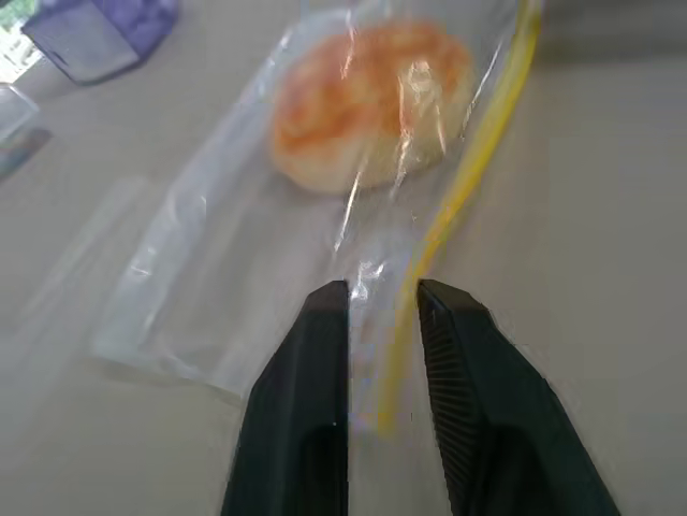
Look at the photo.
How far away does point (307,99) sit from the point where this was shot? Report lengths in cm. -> 16.7
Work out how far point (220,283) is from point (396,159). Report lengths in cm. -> 8.4
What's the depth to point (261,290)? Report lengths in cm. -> 15.9
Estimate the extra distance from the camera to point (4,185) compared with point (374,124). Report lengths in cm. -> 15.5
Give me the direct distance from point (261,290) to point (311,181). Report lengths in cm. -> 4.7
